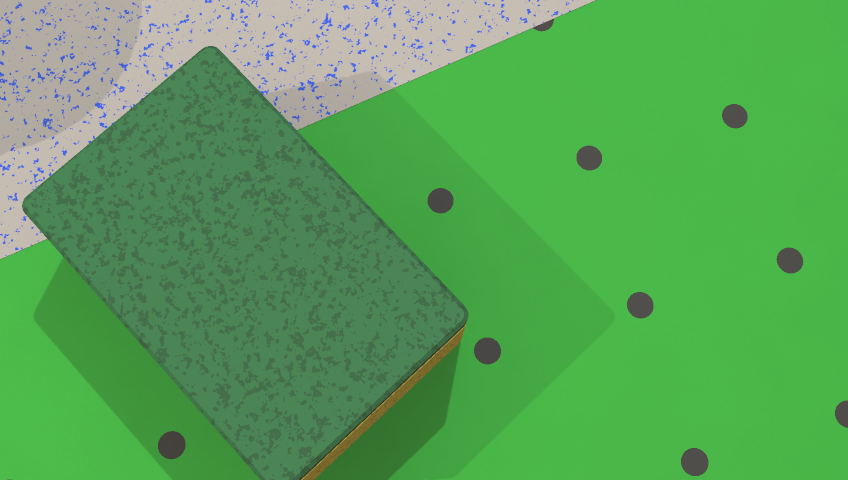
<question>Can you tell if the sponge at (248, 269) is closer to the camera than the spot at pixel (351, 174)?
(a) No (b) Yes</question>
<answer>b</answer>
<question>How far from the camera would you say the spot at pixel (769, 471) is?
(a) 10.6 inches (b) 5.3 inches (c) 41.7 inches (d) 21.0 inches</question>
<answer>a</answer>
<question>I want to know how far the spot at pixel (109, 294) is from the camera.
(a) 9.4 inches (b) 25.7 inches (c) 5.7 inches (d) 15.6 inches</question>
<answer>a</answer>
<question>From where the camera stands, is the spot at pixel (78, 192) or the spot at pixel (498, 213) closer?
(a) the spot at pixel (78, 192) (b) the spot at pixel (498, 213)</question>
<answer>a</answer>
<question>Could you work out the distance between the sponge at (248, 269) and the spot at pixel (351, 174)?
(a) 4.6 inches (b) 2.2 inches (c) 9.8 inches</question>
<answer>b</answer>
